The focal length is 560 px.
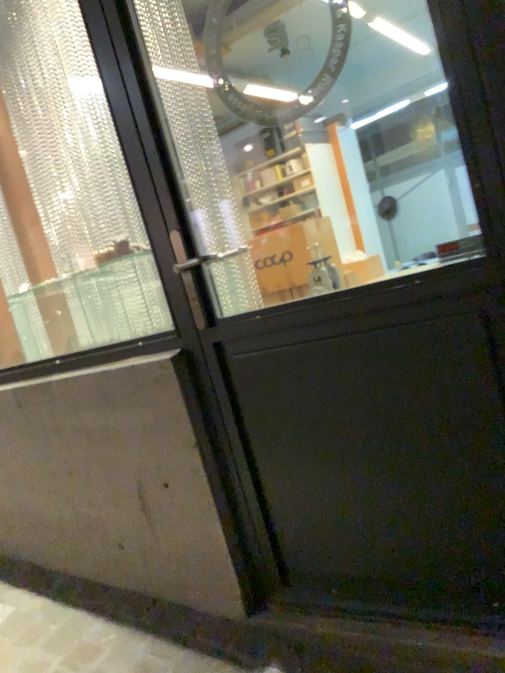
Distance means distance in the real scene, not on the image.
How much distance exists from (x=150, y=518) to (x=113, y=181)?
142 cm

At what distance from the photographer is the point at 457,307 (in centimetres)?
123

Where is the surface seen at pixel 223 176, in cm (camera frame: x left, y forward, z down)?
(10, 213, -58)

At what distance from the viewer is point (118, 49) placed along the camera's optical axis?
59.6 inches

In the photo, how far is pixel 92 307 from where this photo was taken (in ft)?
7.97

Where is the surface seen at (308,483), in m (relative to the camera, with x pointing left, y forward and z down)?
(-0.15, 1.54, 0.42)

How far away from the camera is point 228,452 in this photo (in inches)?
64.8

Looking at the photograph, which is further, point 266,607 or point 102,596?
point 102,596

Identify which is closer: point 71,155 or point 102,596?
point 102,596

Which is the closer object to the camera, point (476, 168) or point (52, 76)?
point (476, 168)

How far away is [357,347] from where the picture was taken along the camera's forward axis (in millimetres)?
1370

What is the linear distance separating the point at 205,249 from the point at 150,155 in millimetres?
300

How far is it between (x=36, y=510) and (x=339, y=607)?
1.20 meters

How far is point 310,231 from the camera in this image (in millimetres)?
3746

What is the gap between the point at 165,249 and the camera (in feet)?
5.11

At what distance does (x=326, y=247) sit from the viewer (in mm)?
3844

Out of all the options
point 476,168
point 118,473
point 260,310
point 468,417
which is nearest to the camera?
point 476,168

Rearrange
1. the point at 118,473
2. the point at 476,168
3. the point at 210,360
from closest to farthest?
the point at 476,168 < the point at 210,360 < the point at 118,473

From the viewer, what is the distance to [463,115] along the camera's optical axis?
1122 millimetres

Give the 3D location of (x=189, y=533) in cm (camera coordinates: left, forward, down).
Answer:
(19, 174, 63)

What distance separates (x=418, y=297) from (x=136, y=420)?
0.93m

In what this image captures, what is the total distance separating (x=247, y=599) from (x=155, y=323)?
106 centimetres

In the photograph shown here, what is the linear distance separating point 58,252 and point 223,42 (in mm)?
1467
